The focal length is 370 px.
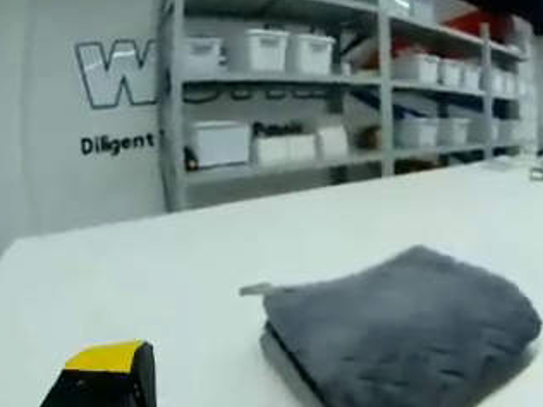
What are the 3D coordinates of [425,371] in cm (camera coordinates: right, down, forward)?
(8.9, 10.7, 19.4)

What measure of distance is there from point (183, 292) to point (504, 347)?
1.206 feet

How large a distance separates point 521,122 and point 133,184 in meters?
4.595

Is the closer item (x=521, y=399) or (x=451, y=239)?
(x=521, y=399)

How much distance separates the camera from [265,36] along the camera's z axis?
7.124ft

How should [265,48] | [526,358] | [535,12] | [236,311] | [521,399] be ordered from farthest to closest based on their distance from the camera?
[535,12] > [265,48] > [236,311] > [526,358] > [521,399]

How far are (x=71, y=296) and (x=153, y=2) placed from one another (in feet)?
8.324

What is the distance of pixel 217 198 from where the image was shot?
2.808 m

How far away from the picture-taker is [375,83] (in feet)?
7.985

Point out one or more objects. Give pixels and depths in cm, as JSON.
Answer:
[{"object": "white table", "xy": [148, 291], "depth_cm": 45.9}, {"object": "folded towel", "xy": [397, 342], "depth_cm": 21.7}]

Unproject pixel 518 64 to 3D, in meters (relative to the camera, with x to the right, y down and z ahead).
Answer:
(3.199, -1.886, 3.772)

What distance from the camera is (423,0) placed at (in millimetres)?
2601

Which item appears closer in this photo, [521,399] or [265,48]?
[521,399]

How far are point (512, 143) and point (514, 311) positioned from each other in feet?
15.203

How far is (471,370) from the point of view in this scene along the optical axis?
19.5cm

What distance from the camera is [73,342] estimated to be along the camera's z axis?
329 mm

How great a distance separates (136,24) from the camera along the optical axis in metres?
2.292

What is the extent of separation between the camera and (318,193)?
3.402ft
